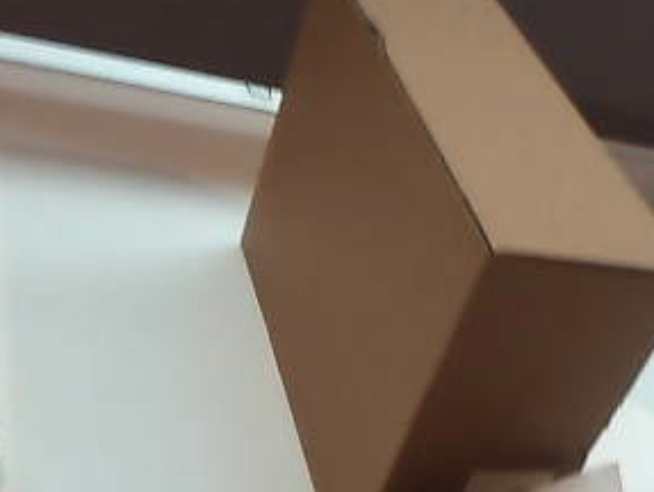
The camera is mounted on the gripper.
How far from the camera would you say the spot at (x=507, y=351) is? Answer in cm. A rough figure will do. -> 36 cm
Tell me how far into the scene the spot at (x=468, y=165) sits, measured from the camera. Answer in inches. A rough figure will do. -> 15 in
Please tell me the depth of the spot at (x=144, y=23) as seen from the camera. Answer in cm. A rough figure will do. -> 67 cm
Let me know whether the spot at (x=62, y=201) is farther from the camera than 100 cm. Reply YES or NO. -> NO
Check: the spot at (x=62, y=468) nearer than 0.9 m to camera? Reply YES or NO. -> YES
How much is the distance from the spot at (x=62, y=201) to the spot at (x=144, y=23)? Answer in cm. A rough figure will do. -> 14 cm
